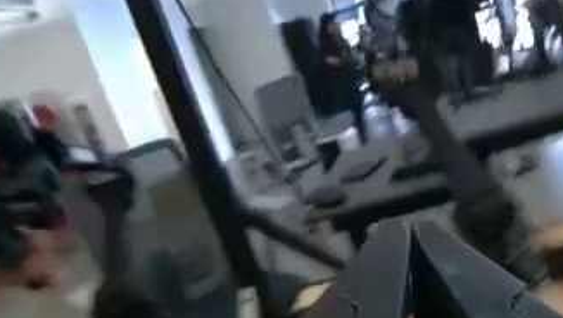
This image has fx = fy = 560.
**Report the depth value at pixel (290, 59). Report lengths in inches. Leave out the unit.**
161.4

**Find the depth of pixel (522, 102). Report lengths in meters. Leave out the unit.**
1.276

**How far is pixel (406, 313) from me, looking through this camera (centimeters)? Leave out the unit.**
7.0

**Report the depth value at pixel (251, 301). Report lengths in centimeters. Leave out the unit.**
87.6

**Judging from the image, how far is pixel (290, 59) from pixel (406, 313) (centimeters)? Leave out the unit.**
409.7

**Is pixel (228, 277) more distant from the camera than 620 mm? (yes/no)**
yes

